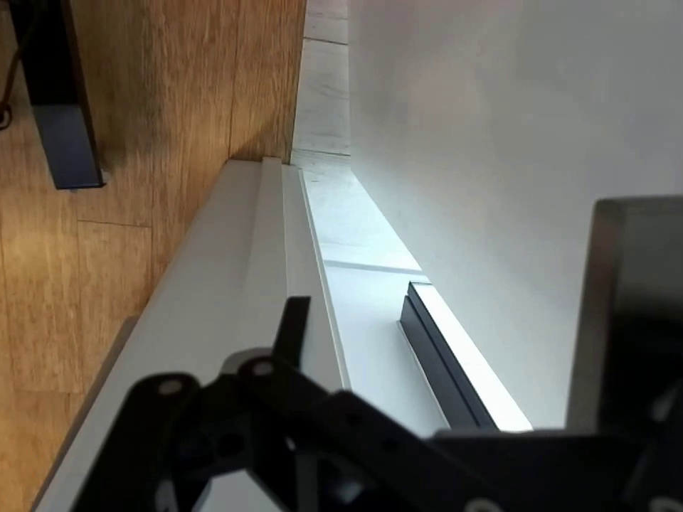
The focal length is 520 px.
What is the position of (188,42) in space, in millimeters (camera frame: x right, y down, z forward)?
(-295, -414, 1022)

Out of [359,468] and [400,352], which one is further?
[400,352]

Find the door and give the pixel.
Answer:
(486, 127)

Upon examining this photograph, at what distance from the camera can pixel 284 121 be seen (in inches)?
42.59

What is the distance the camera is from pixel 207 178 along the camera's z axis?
1.11 metres

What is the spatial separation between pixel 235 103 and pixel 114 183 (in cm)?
30.4

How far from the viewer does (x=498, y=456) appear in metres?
0.09

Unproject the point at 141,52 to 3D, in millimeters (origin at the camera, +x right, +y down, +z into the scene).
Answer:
(-385, -392, 1022)

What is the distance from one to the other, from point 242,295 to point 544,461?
366mm

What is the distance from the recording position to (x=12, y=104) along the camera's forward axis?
1.03 metres

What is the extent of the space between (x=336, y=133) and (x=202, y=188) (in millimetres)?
306

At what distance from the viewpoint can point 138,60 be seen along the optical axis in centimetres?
102.5

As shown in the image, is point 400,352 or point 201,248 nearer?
point 201,248

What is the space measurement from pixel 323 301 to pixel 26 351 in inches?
41.09

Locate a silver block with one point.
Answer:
(654, 284)

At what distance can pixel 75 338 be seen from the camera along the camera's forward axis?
1202 mm

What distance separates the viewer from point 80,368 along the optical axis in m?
1.23

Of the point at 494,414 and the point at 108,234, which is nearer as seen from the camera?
the point at 494,414

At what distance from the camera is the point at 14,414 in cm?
125.2
